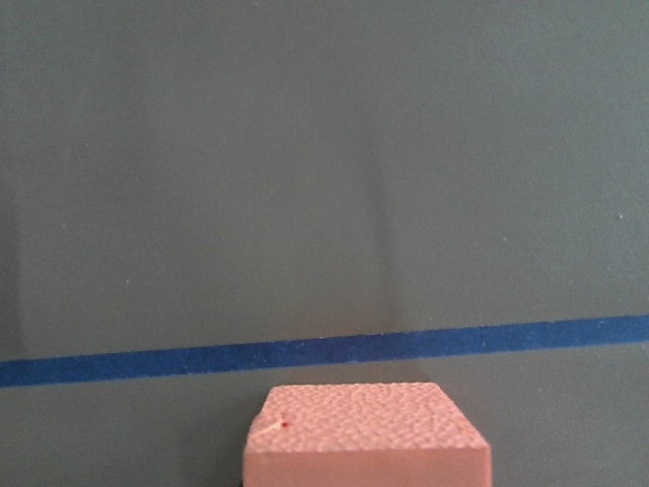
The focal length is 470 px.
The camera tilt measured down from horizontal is 87°.
